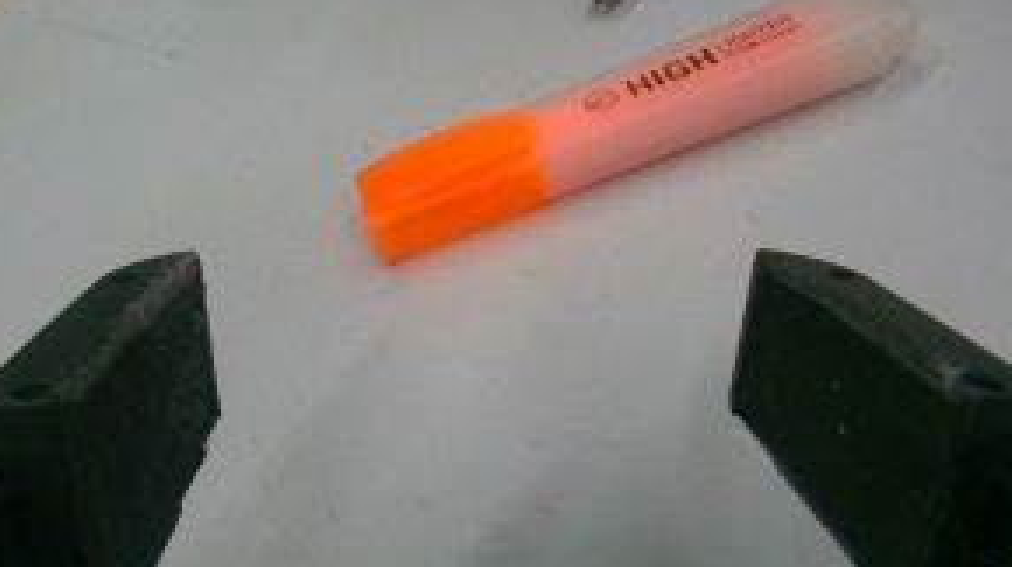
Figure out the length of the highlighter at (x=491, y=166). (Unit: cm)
12.0 cm
